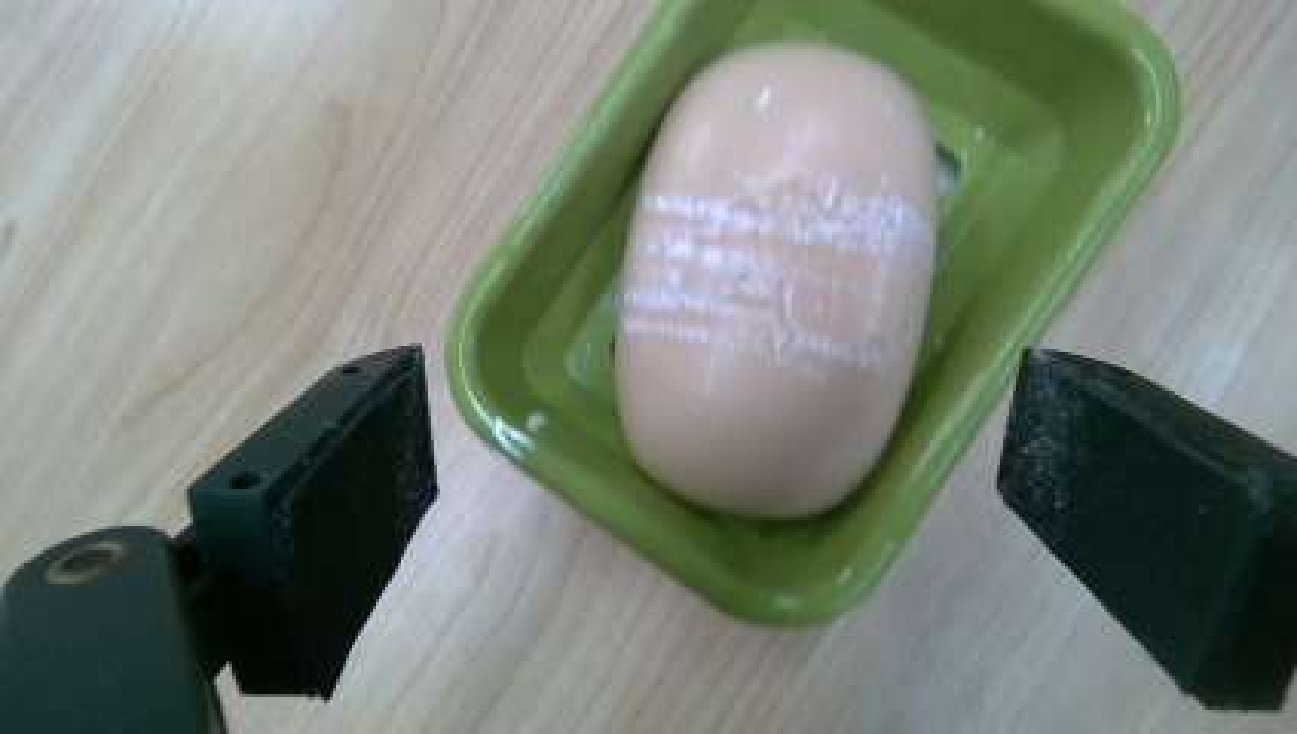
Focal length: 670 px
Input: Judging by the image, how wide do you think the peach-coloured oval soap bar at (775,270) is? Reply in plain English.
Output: About 5 cm, judging by the image.
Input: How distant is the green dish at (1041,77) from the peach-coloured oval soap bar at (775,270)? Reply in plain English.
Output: roughly 7 cm
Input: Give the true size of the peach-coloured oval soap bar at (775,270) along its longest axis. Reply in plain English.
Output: My estimate is 9 cm.
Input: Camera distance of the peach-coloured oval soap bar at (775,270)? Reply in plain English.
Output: Estimated at 12 cm.
